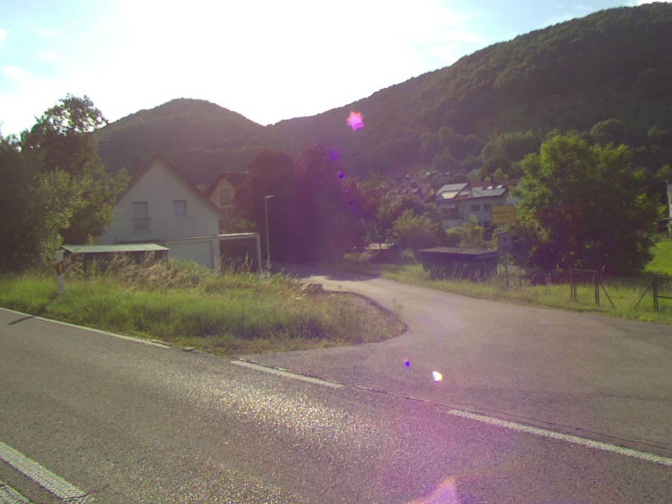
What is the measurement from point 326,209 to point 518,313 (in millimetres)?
33376

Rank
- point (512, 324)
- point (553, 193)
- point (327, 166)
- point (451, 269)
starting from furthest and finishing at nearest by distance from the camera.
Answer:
1. point (327, 166)
2. point (553, 193)
3. point (451, 269)
4. point (512, 324)

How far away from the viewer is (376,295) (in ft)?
68.7

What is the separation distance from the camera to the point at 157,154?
4169 cm

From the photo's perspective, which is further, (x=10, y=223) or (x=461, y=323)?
(x=10, y=223)

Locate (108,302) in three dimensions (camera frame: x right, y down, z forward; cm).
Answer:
(-394, 85, 1024)

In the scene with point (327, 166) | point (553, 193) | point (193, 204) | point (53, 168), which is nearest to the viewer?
point (53, 168)

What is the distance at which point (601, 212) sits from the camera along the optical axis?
32314 millimetres

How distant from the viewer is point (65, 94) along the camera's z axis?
2601 centimetres

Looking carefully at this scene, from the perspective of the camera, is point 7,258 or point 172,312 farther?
point 7,258

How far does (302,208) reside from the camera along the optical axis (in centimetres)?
4625

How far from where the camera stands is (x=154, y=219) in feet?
138

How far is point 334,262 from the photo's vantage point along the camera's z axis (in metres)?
45.4

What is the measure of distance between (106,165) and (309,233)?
19.8 m

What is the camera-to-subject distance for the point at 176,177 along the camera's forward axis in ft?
139

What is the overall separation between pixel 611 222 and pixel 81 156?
2880 centimetres

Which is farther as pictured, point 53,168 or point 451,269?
point 451,269

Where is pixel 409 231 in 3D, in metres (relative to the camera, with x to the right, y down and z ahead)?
(6.91, -1.84, 53.59)

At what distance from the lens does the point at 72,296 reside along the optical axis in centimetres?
1153

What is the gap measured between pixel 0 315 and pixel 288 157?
135ft

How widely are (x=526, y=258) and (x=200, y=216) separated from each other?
2347cm

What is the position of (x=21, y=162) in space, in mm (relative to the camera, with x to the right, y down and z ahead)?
(-10969, -3043, 20487)

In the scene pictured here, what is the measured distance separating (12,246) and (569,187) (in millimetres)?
27949
